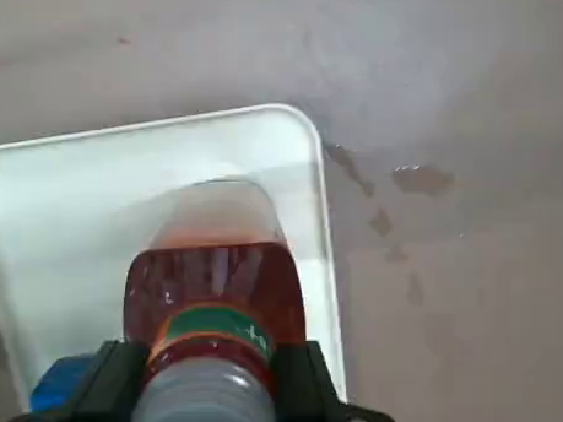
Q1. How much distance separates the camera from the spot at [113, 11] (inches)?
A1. 12.8 in

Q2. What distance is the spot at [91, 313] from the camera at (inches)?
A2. 14.8 in

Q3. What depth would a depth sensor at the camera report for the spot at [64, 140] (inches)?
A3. 13.4 in

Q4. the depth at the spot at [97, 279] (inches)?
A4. 14.5 in

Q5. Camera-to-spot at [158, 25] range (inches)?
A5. 13.0 in

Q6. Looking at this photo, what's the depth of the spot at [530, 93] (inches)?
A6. 14.4 in

